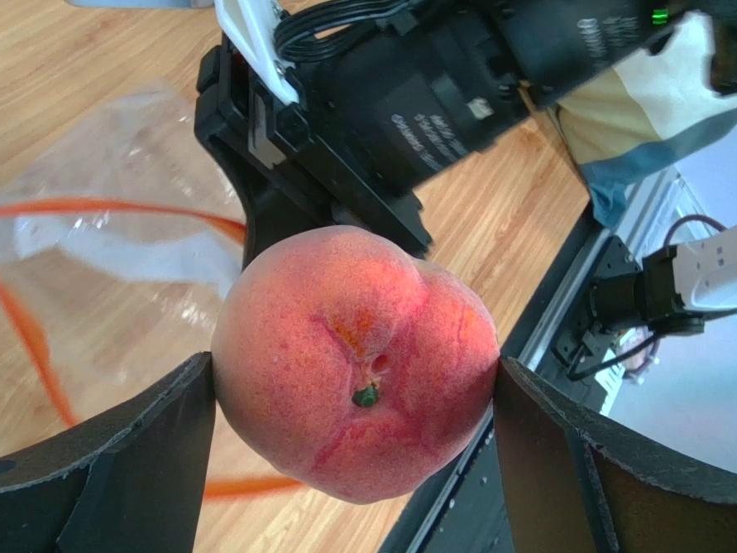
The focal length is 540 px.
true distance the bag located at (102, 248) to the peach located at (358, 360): 30.9 cm.
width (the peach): 7.1 cm.
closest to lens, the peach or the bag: The peach.
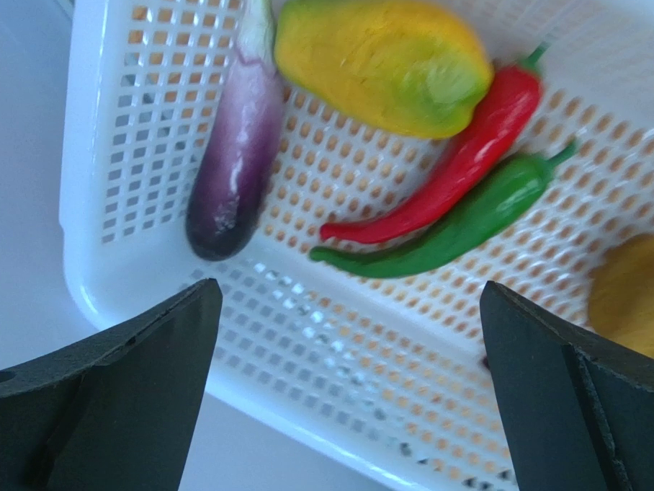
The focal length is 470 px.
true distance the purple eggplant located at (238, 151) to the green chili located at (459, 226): 13.5 cm.
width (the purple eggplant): 3.8 cm.
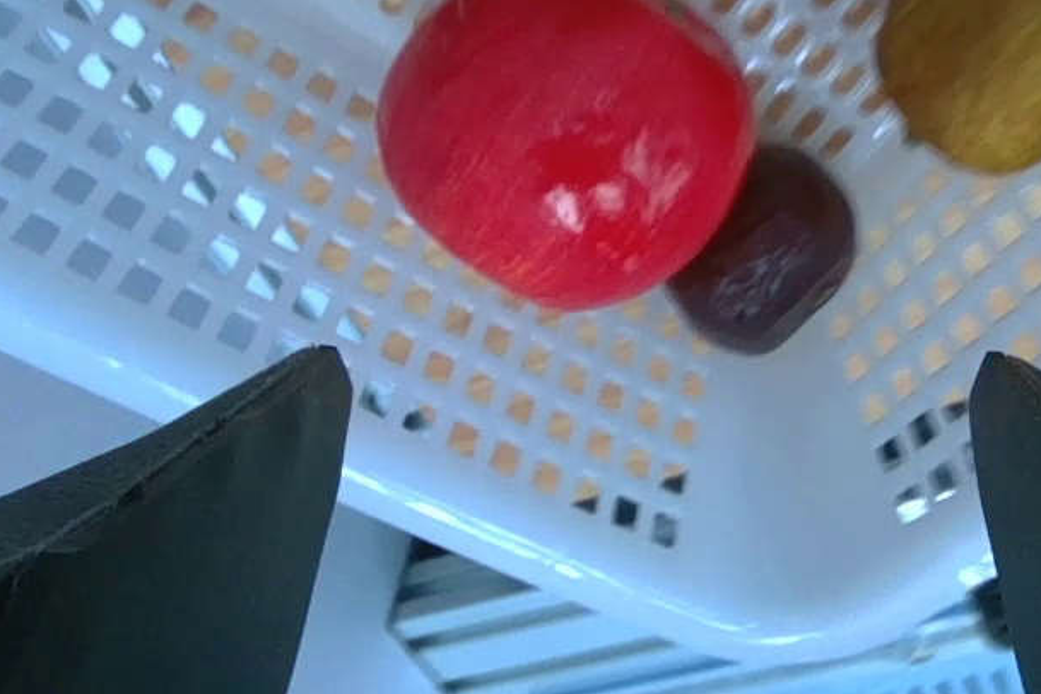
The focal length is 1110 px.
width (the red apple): 7.3 cm.
